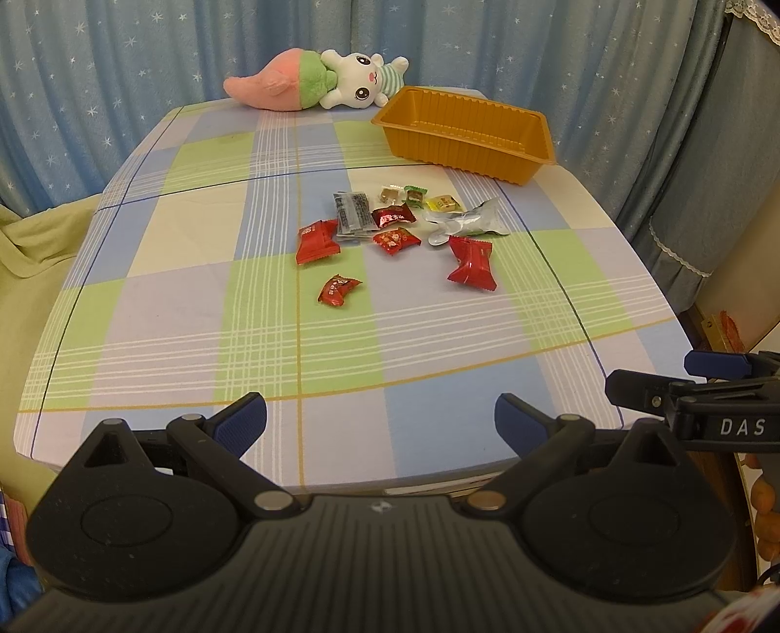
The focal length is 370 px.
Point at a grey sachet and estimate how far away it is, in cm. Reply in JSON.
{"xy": [352, 211], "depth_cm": 41.8}
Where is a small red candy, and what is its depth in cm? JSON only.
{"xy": [338, 290], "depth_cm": 35.0}
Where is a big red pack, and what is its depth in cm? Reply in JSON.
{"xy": [471, 262], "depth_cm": 35.9}
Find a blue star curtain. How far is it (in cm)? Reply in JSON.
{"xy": [122, 64], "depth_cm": 60.3}
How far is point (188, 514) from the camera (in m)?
0.05
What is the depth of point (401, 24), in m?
0.74
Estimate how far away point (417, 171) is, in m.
0.52
